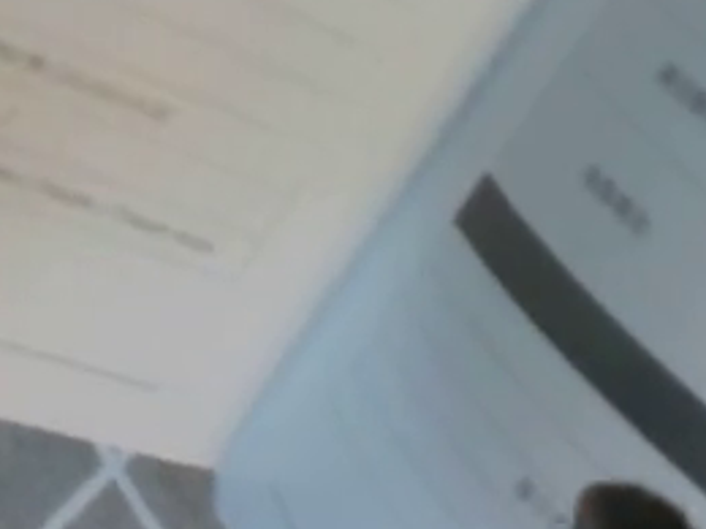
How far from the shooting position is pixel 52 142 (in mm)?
214

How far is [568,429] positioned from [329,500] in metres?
0.041

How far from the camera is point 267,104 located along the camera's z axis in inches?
8.67

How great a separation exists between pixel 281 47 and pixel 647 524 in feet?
0.391

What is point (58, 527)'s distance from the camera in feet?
0.920

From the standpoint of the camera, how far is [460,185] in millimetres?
219

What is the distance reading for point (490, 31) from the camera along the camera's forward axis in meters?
0.220

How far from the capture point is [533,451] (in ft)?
0.663

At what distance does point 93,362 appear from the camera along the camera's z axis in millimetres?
234

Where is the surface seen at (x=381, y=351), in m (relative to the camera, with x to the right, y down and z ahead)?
(0.004, 0.012, 0.223)

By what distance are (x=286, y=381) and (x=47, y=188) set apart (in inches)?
1.82

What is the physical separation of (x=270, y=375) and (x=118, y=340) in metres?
0.023

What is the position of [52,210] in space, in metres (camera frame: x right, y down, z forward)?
(-0.040, -0.007, 0.220)

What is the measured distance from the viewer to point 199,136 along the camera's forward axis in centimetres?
22.0

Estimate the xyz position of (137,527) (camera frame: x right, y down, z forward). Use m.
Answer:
(-0.035, 0.043, 0.272)

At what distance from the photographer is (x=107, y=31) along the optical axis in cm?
20.8

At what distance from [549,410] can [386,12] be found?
0.186 ft

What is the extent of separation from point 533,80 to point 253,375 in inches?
2.45
